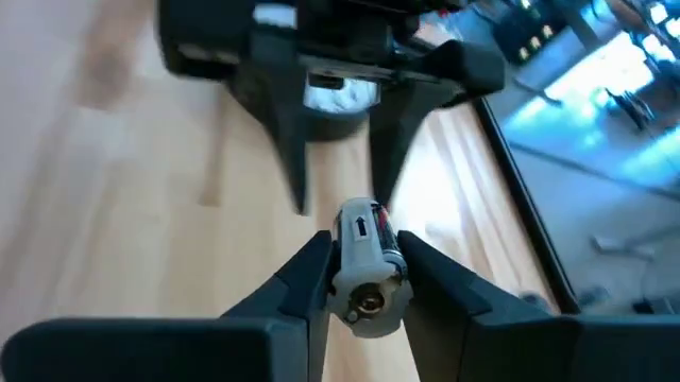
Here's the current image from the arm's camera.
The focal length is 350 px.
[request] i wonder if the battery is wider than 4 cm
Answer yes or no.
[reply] no
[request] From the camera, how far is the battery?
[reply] 8 cm
